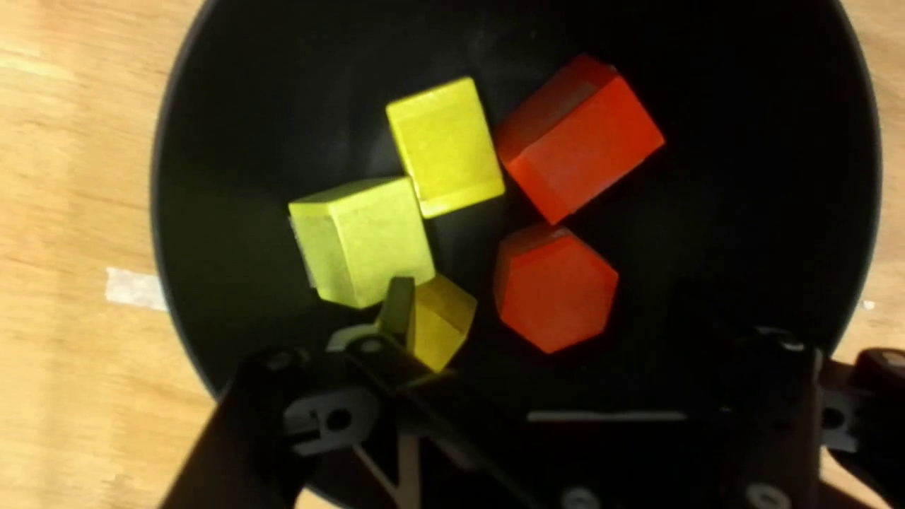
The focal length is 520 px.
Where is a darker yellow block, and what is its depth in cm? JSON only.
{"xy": [445, 321], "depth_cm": 16.8}
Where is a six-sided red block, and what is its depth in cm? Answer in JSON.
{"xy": [558, 293], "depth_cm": 16.7}
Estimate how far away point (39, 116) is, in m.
0.177
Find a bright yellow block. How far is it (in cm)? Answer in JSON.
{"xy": [447, 147], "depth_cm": 16.1}
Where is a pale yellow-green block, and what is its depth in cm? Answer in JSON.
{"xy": [379, 244], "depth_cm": 16.1}
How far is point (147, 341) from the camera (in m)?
0.197
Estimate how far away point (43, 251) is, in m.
0.188
